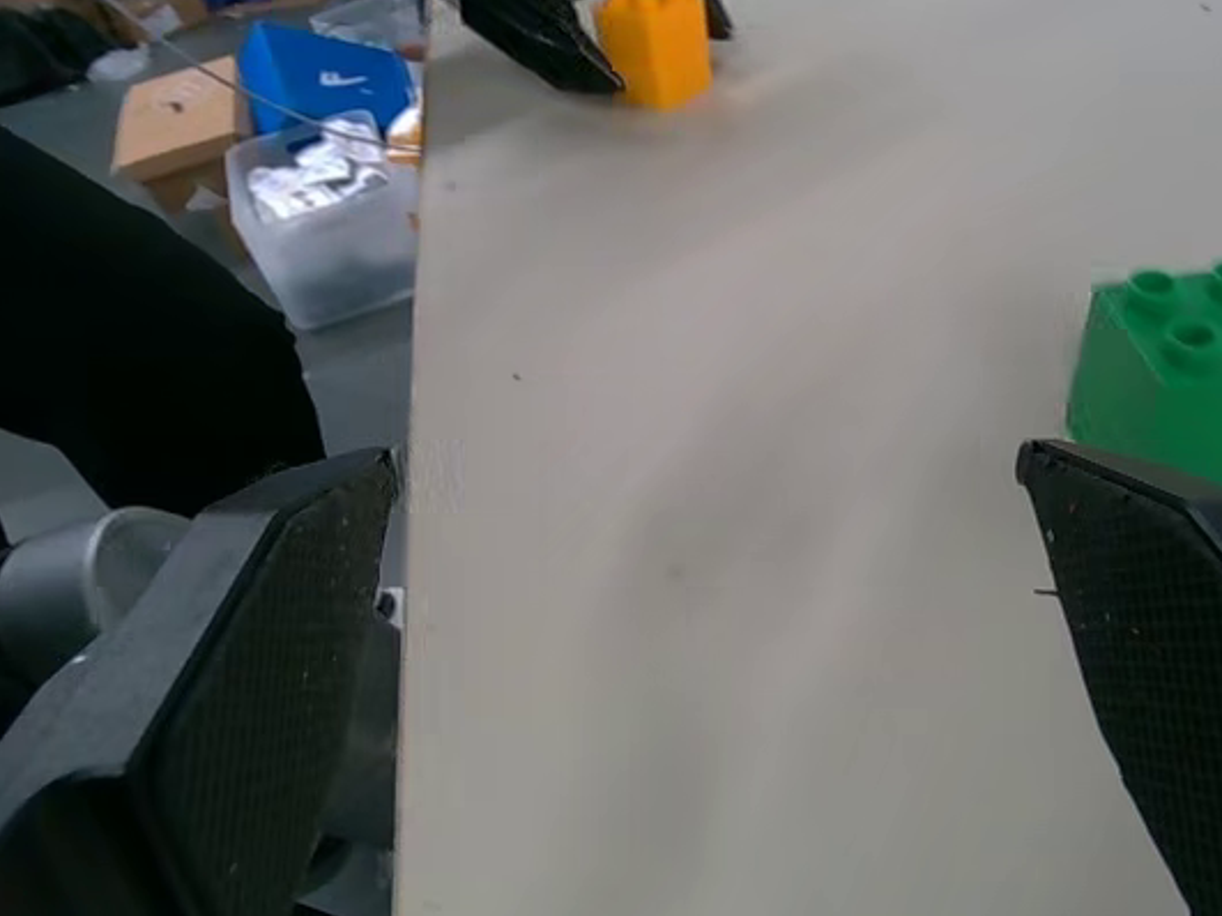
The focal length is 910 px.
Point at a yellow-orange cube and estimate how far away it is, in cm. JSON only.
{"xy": [652, 21], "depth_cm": 32.3}
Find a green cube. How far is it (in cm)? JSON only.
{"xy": [1204, 378], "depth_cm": 15.9}
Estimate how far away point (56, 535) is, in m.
0.39
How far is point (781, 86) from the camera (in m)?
0.35
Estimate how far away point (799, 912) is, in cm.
13.5
